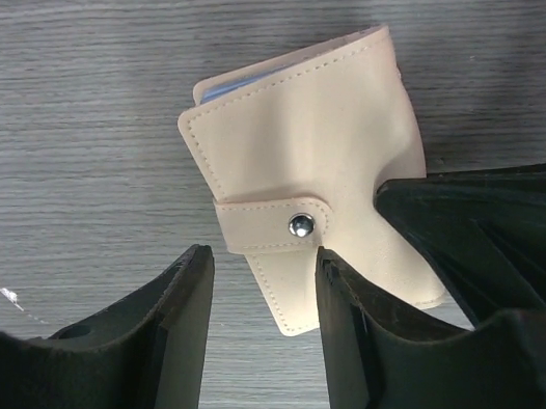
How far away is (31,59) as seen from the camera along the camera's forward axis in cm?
15.2

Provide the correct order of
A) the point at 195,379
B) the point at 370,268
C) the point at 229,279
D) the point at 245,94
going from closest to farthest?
the point at 195,379, the point at 245,94, the point at 370,268, the point at 229,279

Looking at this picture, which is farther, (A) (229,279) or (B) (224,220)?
(A) (229,279)

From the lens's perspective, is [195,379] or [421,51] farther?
[421,51]

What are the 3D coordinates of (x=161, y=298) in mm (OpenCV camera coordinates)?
(-27, 22, 97)

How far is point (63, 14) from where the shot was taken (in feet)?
0.479

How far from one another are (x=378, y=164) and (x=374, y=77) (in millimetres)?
31

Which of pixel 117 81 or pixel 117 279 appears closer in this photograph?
pixel 117 81

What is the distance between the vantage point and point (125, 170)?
16.9 cm

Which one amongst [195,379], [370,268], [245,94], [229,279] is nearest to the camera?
[195,379]

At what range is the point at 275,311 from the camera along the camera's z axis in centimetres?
17.2

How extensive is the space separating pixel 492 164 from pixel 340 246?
0.229ft

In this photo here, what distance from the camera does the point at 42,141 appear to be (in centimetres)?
16.5

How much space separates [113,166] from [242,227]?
61mm

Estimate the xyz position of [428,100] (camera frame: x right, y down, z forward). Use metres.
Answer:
(0.058, -0.039, 0.154)

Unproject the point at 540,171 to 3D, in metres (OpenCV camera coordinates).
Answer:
(0.077, -0.009, 0.117)

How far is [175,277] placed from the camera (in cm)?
11.2

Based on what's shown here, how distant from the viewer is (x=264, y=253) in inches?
6.29

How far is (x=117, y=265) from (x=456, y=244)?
14.3 cm

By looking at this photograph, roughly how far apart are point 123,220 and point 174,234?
0.076ft

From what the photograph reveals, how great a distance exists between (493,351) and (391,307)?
5.3 centimetres

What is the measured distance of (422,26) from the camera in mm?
144

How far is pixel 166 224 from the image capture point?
0.178m
